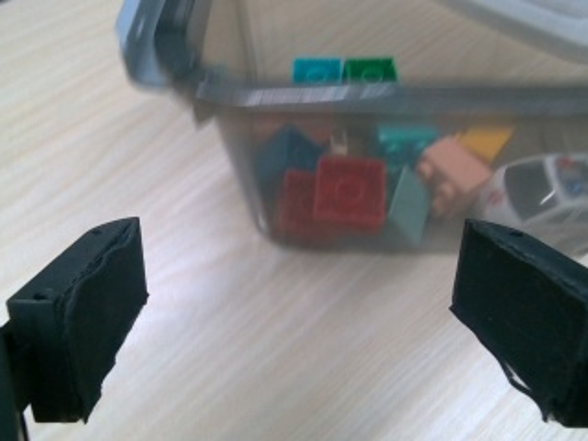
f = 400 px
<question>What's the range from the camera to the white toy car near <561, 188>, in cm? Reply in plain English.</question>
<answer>From the lens, the white toy car near <561, 188> is about 19.0 centimetres away.</answer>
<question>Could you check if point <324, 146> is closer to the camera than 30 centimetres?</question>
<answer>Yes.</answer>
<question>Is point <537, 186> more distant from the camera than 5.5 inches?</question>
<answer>Yes.</answer>
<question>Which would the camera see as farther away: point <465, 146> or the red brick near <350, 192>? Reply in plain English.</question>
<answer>Of point <465, 146> and the red brick near <350, 192>, the one with the larger depth is the red brick near <350, 192>.</answer>
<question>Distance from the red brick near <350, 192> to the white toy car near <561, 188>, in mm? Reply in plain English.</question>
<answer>distance from the white toy car near <561, 188> to the red brick near <350, 192> is roughly 101 millimetres</answer>
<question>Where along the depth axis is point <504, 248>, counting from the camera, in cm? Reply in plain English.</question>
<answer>The distance from the camera to point <504, 248> is 8.4 centimetres.</answer>
